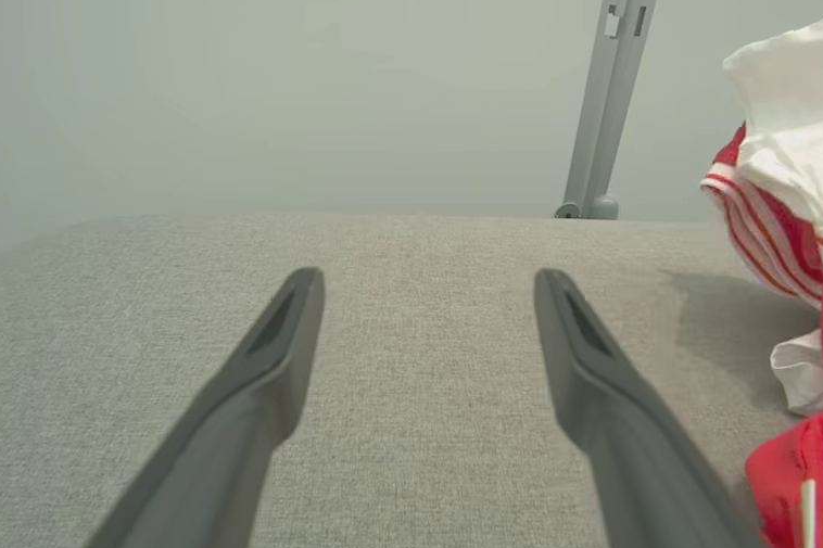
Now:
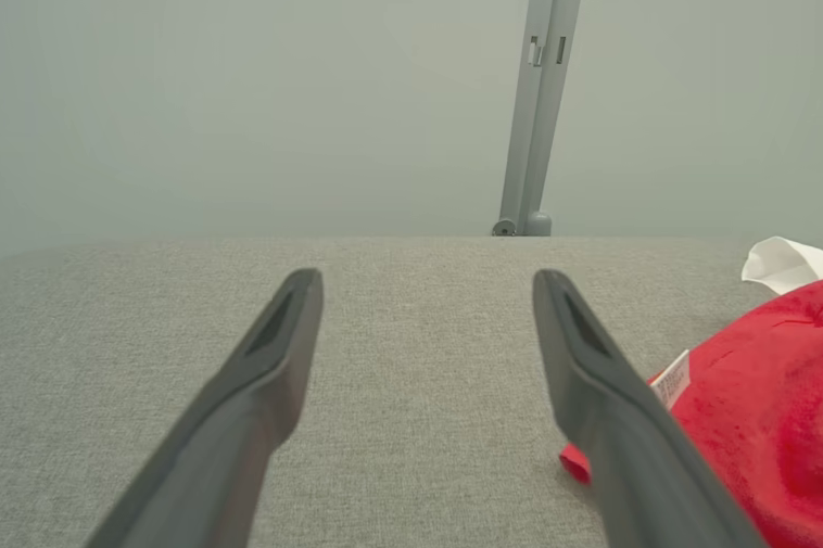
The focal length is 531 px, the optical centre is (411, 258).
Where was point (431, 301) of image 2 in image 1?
[512, 285]
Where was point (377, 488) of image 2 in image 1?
[469, 491]
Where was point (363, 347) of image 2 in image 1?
[442, 333]
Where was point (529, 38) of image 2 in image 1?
[606, 7]
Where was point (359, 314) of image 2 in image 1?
[436, 296]
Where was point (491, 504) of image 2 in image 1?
[599, 516]
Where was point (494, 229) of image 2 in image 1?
[558, 213]
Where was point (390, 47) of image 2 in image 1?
[457, 15]
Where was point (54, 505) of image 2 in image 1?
[120, 490]
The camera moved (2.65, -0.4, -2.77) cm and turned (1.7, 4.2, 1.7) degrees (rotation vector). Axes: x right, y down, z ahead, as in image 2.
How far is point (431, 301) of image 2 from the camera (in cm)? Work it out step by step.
Match in image 1: (512, 285)
Lens distortion: small
Corrected for the turn = (512, 285) rotated by (-1.7, -4.2, -1.7) degrees = (473, 298)
Disparity in x = 473 - 431 = 42 px
Pixels from centre = 473 - 411 = 62 px
Depth = (focal length * move right - pixels from centre * move ahead) / disparity = (531 * 2.65 - 62 * (-2.77)) / 42 = (1407.15 - (-171.74)) / 42 = 1578.89 / 42 = 37.6 cm
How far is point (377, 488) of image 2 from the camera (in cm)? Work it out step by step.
Match in image 1: (469, 491)
Lens distortion: small
Corrected for the turn = (469, 491) rotated by (-1.7, -4.2, -1.7) degrees = (438, 507)
Disparity in x = 438 - 377 = 61 px
Pixels from centre = 438 - 411 = 27 px
Depth = (focal length * move right - pixels from centre * move ahead) / disparity = (531 * 2.65 - 27 * (-2.77)) / 61 = (1407.15 - (-74.79)) / 61 = 1481.94 / 61 = 24.3 cm
